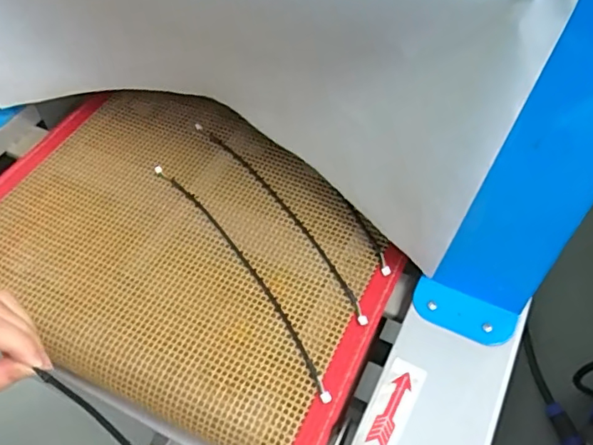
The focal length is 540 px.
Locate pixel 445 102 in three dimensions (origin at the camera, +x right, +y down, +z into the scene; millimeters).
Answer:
(88, -71, 322)

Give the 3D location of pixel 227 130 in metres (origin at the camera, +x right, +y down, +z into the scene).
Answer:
(-0.071, -0.093, 0.554)

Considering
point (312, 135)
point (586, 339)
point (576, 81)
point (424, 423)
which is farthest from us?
point (586, 339)

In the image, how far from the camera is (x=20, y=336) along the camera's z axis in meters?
0.288

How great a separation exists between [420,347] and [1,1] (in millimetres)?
460

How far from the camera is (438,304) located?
1.392 ft

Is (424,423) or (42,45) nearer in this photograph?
(424,423)

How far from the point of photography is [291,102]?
1.401 feet

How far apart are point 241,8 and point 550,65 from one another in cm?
19.3

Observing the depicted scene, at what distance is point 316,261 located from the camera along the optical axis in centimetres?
47.2

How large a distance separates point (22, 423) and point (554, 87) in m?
1.088

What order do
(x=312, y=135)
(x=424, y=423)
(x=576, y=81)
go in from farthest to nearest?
(x=312, y=135), (x=424, y=423), (x=576, y=81)

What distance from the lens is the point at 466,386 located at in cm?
38.6

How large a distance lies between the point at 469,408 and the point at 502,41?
24.6 centimetres

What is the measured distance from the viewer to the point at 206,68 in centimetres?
48.0

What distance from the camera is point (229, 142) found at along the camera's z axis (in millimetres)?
562

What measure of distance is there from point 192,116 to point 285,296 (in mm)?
222

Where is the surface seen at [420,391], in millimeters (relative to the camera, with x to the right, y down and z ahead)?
(88, 120, 387)

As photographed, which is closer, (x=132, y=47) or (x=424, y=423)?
(x=424, y=423)

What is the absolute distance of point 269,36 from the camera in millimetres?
368

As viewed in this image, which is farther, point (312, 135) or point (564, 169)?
point (312, 135)

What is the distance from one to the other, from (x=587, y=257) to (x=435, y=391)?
952mm

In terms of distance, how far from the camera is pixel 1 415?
3.337ft
